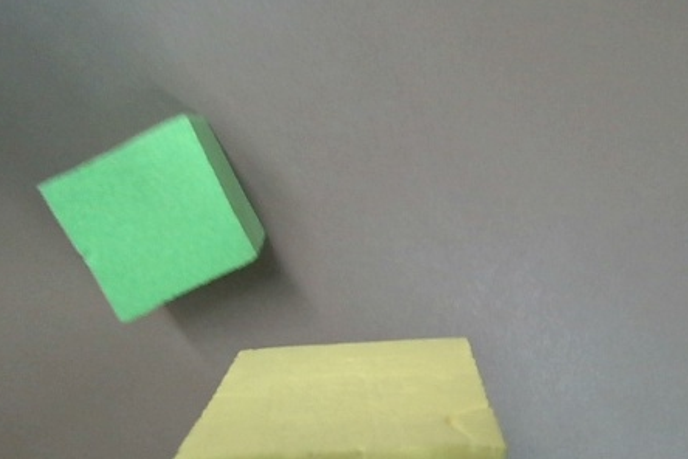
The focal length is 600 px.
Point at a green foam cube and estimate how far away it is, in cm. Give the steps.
Pixel: (152, 214)
Edge pixels: (120, 146), (191, 289)
Size in pixels = √((191 − 120)² + (289 − 146)²) = 160 px
Actual size ≈ 5.9 cm
Depth = focal length × actual size ÷ size in pixels = 600 × 5.9 ÷ 160 = 22.1 cm
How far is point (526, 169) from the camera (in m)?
0.304
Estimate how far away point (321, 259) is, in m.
0.297
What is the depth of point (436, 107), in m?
0.291
